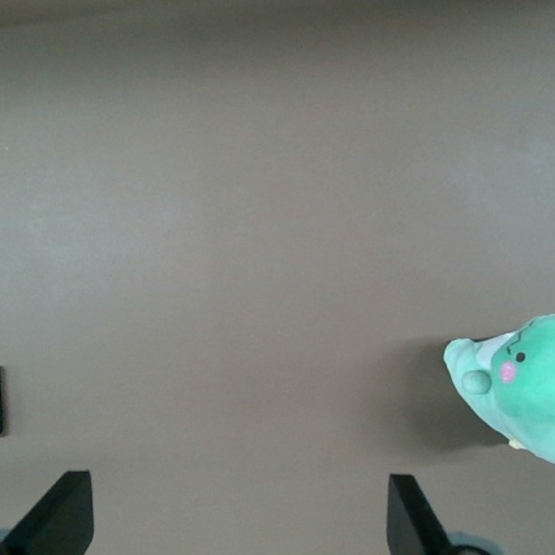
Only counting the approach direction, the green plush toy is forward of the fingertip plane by 22.0 cm.
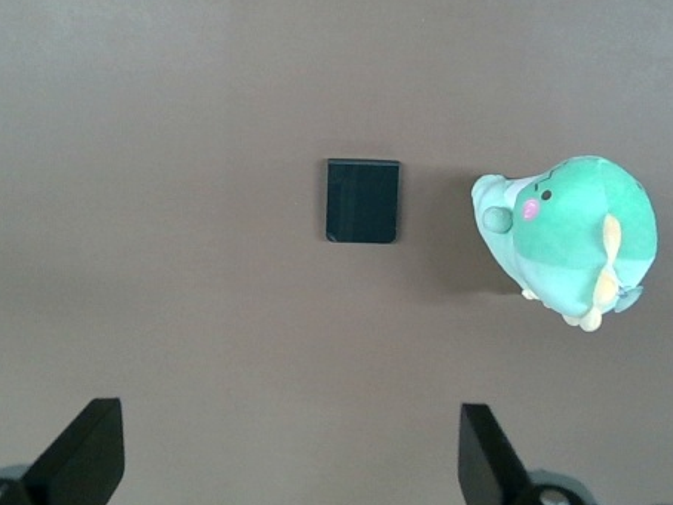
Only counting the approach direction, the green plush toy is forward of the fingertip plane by 25.1 cm.
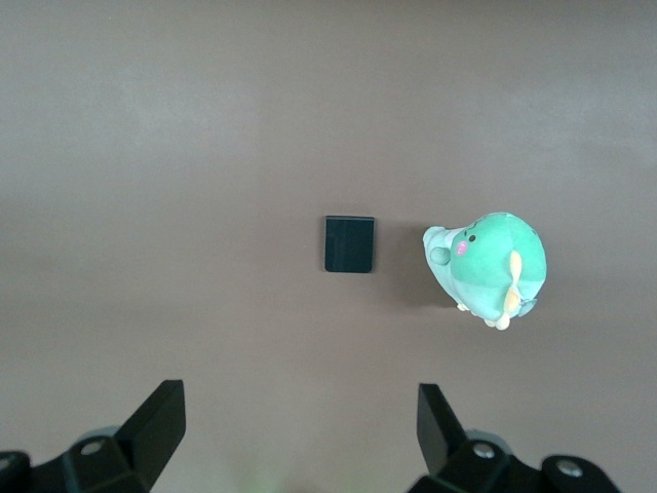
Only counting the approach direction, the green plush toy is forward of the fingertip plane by 26.5 cm.
